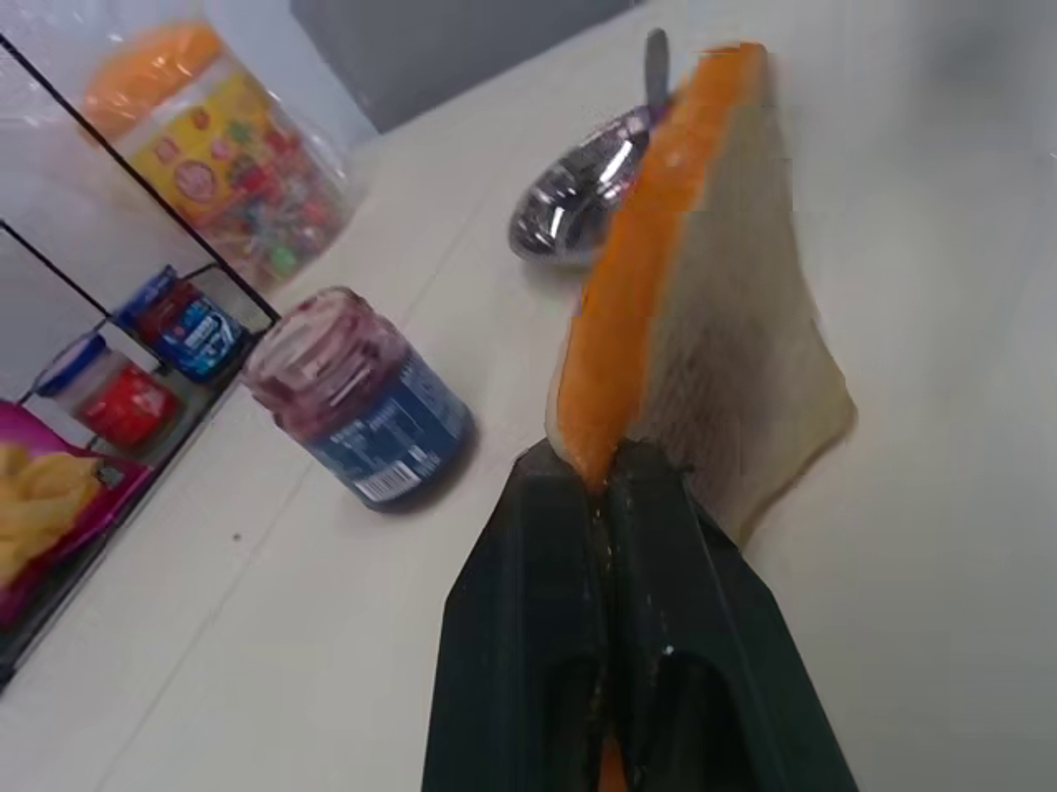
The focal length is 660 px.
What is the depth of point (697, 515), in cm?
7.0
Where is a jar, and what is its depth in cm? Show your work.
Position in the image: (342, 383)
Endpoints: (281, 321), (436, 476)
Size in pixels = √((436 − 281)² + (476 − 321)²) = 219 px
Physical size ≈ 8.2 cm
Depth = focal length × physical size ÷ size in pixels = 660 × 8.2 ÷ 219 = 24.7 cm
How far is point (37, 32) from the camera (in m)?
0.504
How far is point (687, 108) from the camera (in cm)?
10.1
